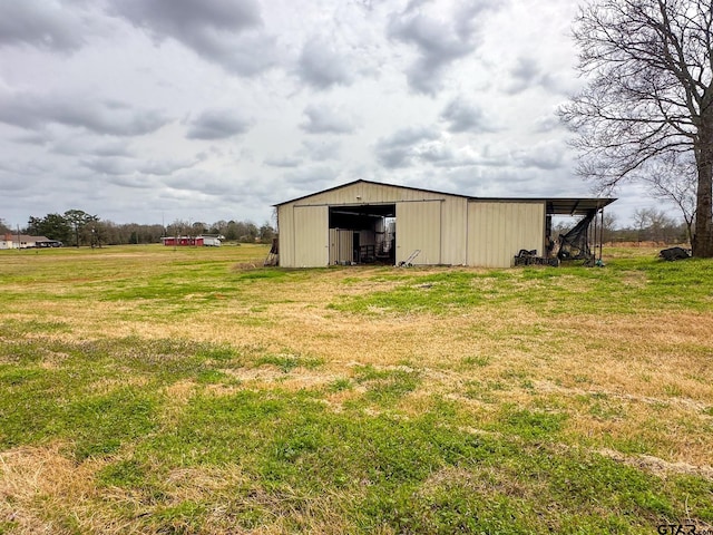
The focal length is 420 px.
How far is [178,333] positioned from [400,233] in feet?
45.3

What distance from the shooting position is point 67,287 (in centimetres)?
1656

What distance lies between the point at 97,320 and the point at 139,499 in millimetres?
7256

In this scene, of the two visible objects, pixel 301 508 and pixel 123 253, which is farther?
pixel 123 253

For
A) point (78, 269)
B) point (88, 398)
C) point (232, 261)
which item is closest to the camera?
point (88, 398)

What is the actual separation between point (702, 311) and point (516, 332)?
448 centimetres

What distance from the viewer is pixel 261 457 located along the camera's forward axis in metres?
3.03

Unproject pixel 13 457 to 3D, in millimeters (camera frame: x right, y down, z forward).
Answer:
(-2560, 1419, 3129)

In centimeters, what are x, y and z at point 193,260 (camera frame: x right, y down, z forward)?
(-1387, -62, 3559)

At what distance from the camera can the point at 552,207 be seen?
2259 cm

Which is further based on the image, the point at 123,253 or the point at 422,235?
the point at 123,253

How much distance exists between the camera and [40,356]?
226 inches

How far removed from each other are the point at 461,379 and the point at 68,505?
363 centimetres

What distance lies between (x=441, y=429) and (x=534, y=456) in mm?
714

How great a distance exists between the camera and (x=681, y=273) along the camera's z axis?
12.7 metres

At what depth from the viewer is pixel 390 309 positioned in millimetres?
9789

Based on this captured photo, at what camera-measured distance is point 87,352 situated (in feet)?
19.4

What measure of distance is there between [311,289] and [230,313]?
4.81m

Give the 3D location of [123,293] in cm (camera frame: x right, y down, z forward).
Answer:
(-771, 86, 1383)

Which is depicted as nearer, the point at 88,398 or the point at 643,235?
the point at 88,398

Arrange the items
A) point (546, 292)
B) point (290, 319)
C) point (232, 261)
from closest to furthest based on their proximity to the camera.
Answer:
1. point (290, 319)
2. point (546, 292)
3. point (232, 261)

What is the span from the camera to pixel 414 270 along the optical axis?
18109 millimetres

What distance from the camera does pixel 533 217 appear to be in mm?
17922
